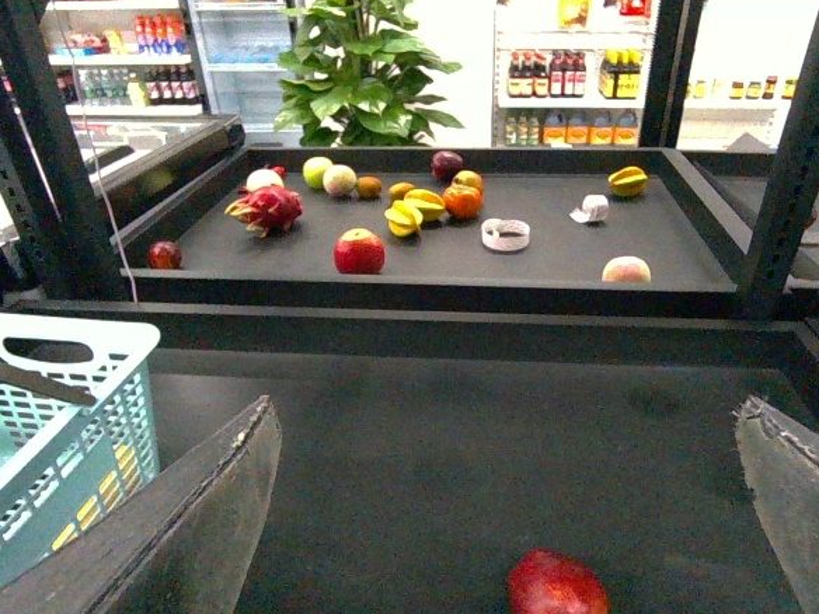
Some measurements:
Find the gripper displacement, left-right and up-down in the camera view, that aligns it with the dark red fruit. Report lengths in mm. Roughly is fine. right: 83, then down: 391
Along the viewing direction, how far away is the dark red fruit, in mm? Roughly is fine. 474
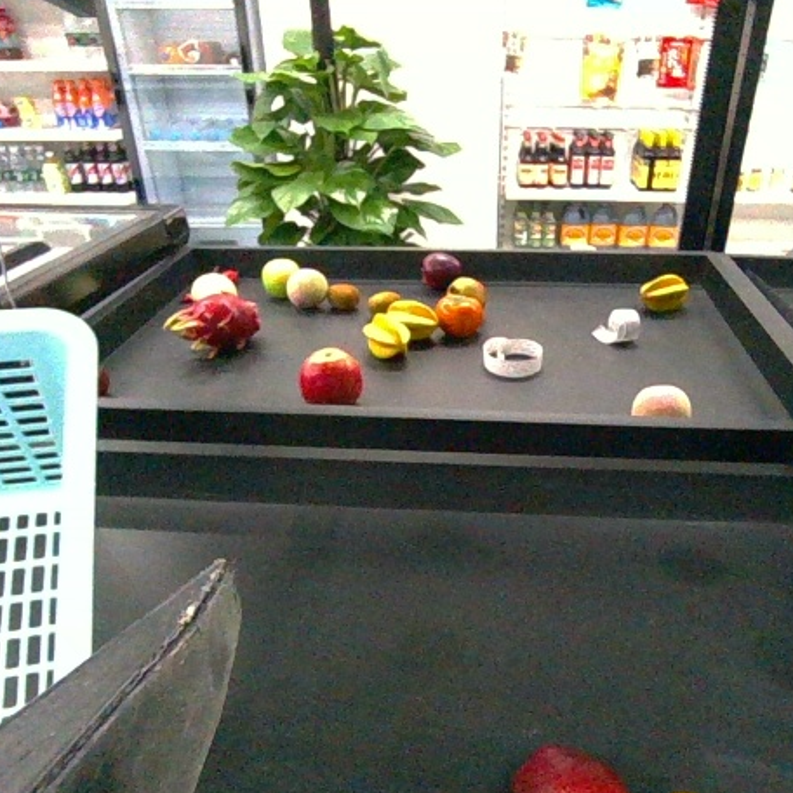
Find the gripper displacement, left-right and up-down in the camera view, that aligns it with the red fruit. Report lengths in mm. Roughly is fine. right: 74, then down: 390
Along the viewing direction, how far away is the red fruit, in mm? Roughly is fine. 476
